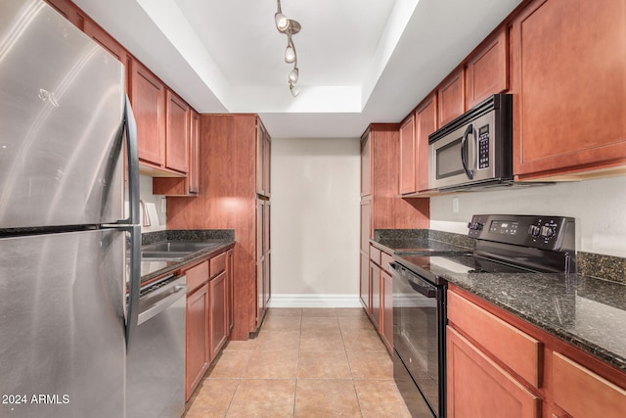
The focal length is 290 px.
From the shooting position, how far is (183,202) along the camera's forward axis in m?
2.82

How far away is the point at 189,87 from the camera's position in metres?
2.20

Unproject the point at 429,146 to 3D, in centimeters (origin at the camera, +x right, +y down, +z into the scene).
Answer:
(87, -47, 220)

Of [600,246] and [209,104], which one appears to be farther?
[209,104]

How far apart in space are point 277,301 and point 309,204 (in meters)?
1.31

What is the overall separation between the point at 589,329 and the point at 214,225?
2.65 metres

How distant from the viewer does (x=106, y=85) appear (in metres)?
0.85

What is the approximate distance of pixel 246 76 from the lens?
8.63 feet

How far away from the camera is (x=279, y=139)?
377 centimetres

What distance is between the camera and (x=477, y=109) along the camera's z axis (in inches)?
60.6

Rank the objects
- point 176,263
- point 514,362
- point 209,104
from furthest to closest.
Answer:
point 209,104 → point 176,263 → point 514,362

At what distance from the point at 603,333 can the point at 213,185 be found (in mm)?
2725

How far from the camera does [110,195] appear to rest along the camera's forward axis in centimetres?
86

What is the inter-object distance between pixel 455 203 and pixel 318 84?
1.63 m

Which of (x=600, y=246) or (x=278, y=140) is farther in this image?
(x=278, y=140)

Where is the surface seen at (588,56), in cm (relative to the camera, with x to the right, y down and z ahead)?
(94, -52, 100)

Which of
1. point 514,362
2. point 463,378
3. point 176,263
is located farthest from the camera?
point 176,263

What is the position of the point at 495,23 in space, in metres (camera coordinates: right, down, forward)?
(0.89, -0.90, 1.44)

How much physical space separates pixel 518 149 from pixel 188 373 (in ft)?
7.18

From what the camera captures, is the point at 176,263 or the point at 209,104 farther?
the point at 209,104

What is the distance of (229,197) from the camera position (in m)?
2.81

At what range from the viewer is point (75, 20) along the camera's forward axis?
132 cm

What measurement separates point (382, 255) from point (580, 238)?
1417 millimetres
